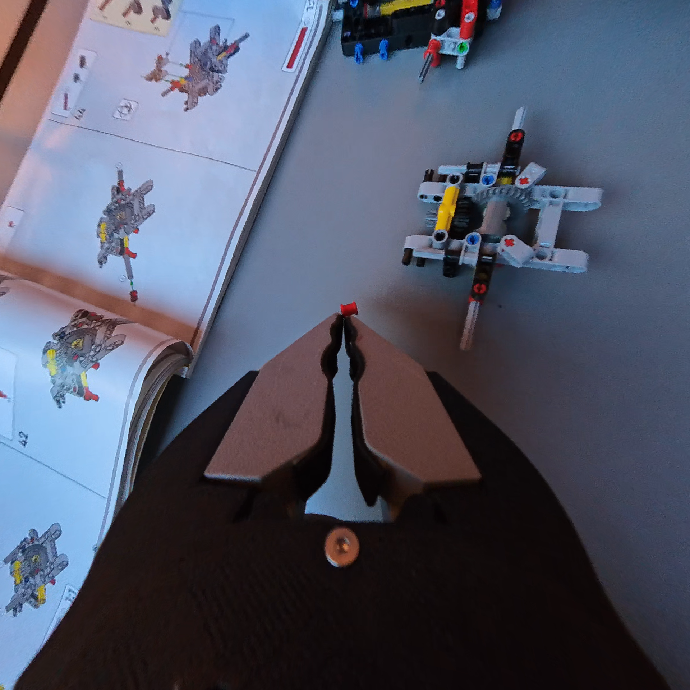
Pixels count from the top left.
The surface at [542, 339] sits 6.1 in from the camera.
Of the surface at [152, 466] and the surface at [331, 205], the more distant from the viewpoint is the surface at [331, 205].
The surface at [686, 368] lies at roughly 5.7 in from the camera.
